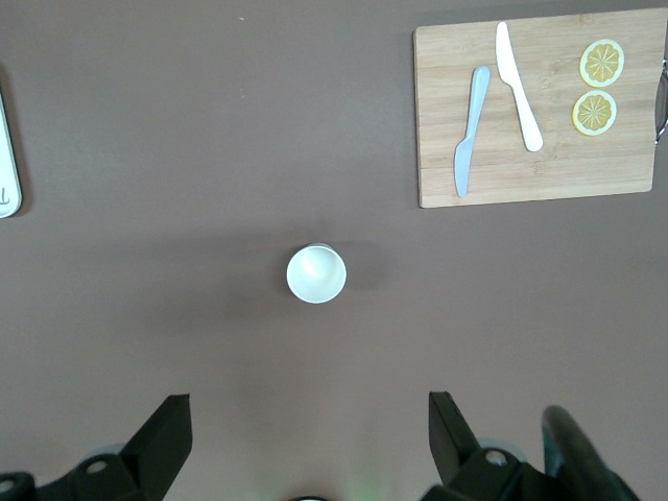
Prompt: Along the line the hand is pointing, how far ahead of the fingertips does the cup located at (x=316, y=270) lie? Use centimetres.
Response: 43.2 centimeters

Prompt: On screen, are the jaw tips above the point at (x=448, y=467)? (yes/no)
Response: yes

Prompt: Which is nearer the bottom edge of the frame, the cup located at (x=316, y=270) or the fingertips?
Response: the fingertips

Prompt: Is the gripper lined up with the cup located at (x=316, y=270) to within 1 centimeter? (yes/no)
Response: no

